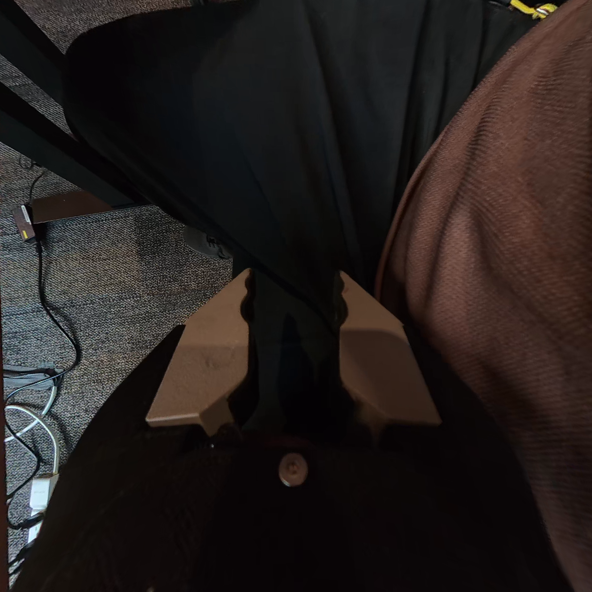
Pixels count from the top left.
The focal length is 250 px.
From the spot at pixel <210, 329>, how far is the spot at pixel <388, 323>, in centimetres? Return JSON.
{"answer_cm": 7}
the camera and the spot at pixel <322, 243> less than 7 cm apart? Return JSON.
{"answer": false}
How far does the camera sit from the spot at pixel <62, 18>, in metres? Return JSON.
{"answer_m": 0.81}
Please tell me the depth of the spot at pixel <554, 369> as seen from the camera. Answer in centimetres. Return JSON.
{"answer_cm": 6}
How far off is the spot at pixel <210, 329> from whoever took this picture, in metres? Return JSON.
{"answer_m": 0.09}
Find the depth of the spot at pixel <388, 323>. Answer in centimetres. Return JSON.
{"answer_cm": 9}
